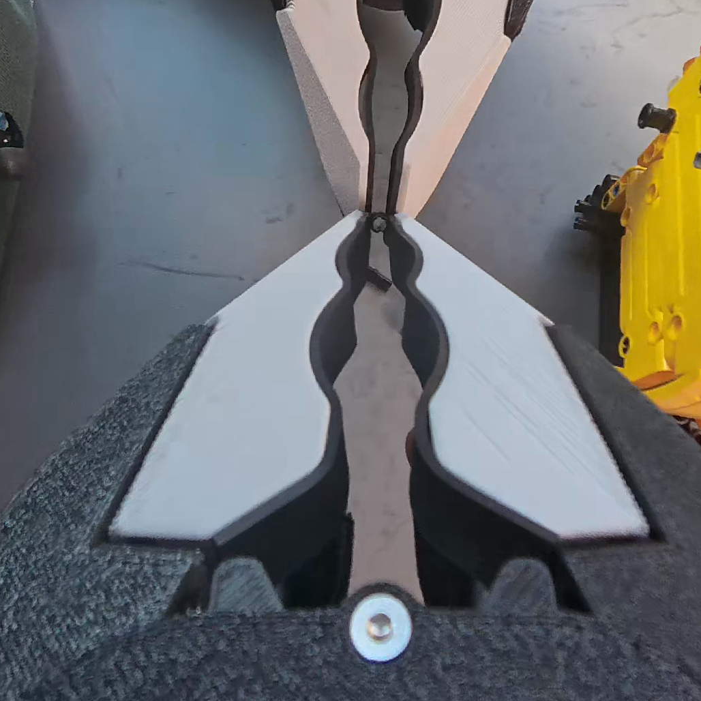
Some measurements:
**Question:** the depth at pixel (138, 306)?
1: 20 cm
2: 35 cm
**Answer:** 1

**Question:** Between pixel (475, 20) and pixel (444, 190), which is further from where the shot was taken?
1: pixel (444, 190)
2: pixel (475, 20)
**Answer:** 1

**Question:** Is it pixel (439, 288) or pixel (621, 466) that's closer to the camera?
1: pixel (621, 466)
2: pixel (439, 288)
**Answer:** 1

**Question:** I'd like to know the distance between pixel (621, 466) and pixel (444, 190).
1: 31 cm
2: 17 cm
**Answer:** 2

**Question:** From the camera, how far is pixel (8, 316)?
1: 29 cm
2: 20 cm
**Answer:** 2

**Question:** How far from the camera would you say pixel (344, 85) is?
1: 14 cm
2: 4 cm
3: 8 cm
**Answer:** 1

